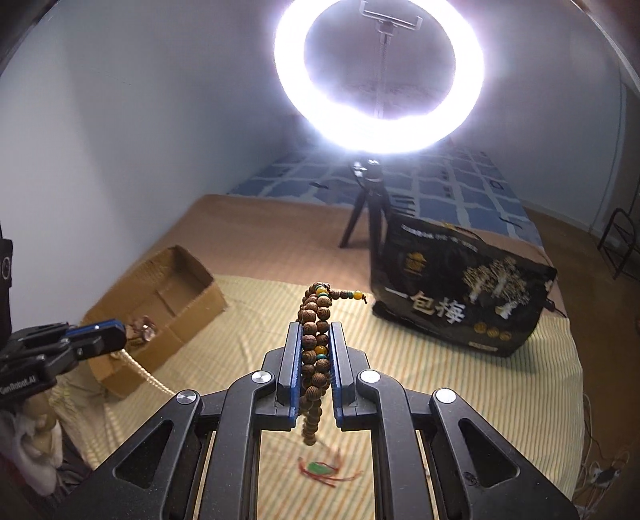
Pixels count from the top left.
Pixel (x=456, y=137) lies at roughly 1.127 m from the camera.
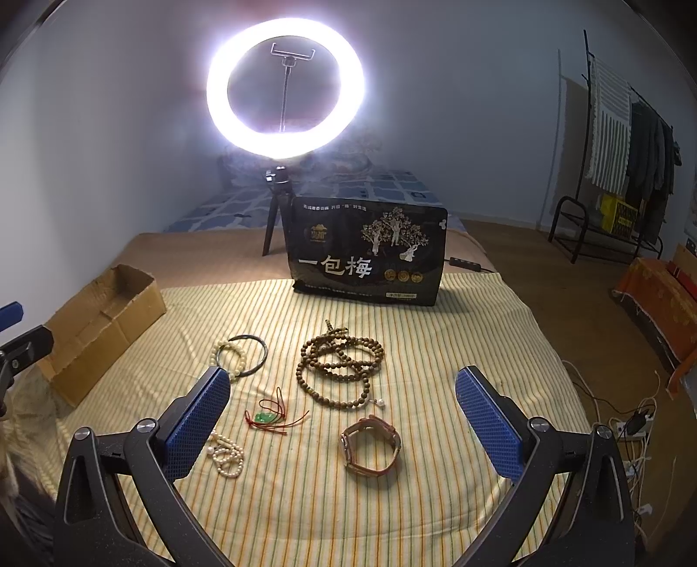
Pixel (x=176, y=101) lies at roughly 0.678 m from the camera.
